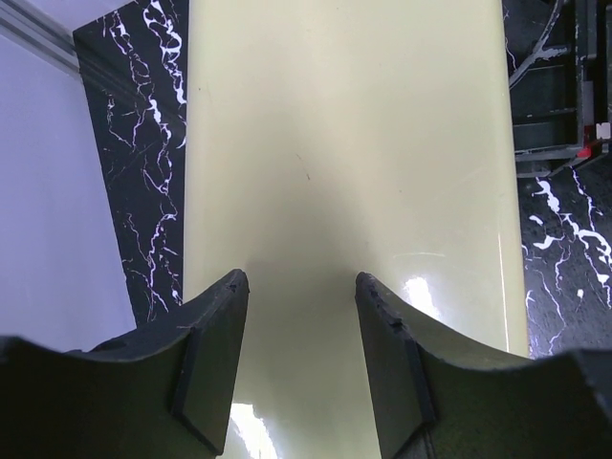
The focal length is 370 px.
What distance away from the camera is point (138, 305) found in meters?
0.390

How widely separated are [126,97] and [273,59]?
0.327 metres

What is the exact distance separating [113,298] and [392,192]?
0.344 m

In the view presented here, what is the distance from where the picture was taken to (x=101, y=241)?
0.400 m

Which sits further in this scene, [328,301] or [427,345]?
[328,301]

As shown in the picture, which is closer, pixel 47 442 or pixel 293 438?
pixel 47 442

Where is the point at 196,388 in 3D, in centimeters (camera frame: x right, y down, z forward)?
(-2.5, 3.5, 8.3)

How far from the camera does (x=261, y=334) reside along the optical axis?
0.161 metres

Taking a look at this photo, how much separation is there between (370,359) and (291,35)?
13.9 cm

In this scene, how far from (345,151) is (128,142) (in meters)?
0.339

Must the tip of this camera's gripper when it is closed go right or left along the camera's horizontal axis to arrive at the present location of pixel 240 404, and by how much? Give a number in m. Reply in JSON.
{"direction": "left", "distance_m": 0.027}

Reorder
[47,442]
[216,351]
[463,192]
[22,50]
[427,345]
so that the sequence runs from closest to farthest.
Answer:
1. [47,442]
2. [427,345]
3. [216,351]
4. [463,192]
5. [22,50]

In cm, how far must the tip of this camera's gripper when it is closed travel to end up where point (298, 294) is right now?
1.3

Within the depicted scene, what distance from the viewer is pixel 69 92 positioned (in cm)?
42.7

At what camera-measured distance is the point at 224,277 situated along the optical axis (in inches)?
5.41

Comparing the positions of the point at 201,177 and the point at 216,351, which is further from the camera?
the point at 201,177

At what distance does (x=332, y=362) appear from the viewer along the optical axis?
0.158 metres

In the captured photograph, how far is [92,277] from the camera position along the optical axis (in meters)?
0.374

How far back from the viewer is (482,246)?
154 mm

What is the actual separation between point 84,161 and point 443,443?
46.0 cm

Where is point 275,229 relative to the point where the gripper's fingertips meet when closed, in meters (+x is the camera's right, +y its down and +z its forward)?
(-0.012, -0.021, 0.012)

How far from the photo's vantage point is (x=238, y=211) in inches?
6.44

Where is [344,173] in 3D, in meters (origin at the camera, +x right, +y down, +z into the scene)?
(0.016, -0.025, 0.160)

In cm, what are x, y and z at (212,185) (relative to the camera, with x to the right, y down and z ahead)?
(-4.2, -2.1, 16.6)

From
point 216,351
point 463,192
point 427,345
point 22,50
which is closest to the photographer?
point 427,345

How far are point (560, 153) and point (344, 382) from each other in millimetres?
194

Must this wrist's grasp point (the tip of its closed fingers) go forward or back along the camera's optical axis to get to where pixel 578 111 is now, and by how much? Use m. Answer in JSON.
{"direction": "forward", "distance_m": 0.066}
